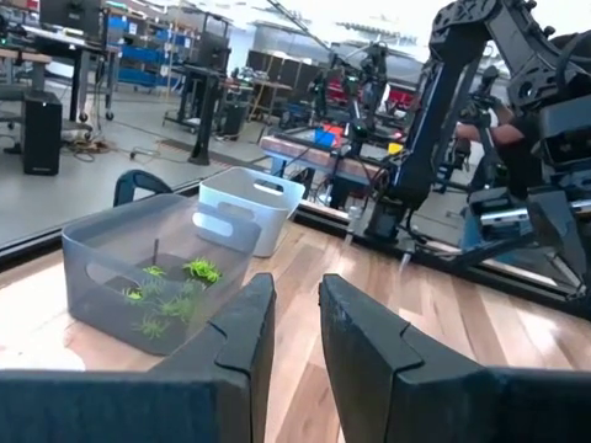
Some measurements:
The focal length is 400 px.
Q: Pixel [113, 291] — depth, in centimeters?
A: 33.2 centimetres.
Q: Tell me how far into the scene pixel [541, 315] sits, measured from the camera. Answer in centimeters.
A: 67.0 centimetres.
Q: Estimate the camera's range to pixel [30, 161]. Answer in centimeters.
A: 303.3 centimetres.
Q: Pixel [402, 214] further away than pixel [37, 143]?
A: No.
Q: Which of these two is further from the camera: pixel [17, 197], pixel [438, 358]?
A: Pixel [17, 197].
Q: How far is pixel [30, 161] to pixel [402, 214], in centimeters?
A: 329.9 centimetres.
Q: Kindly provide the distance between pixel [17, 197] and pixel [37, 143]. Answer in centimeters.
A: 62.9 centimetres.
